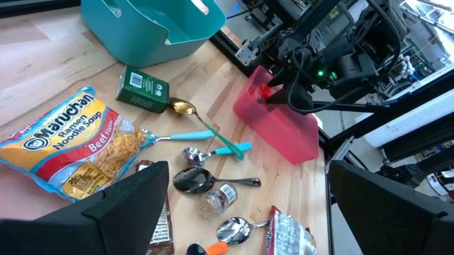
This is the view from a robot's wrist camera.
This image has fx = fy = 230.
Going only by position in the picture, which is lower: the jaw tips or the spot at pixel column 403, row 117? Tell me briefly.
The jaw tips are lower in the picture.
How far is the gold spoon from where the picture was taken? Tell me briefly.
Somewhere near 438mm.
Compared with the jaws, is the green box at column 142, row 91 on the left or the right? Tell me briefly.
That's left.
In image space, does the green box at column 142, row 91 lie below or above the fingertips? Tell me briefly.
The green box at column 142, row 91 appears above the fingertips in the photo.
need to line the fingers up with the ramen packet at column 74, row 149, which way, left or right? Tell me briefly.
Confirmed: left.
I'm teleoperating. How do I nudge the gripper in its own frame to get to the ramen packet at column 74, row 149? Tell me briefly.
Go 184mm left, 53mm down and 135mm forward.
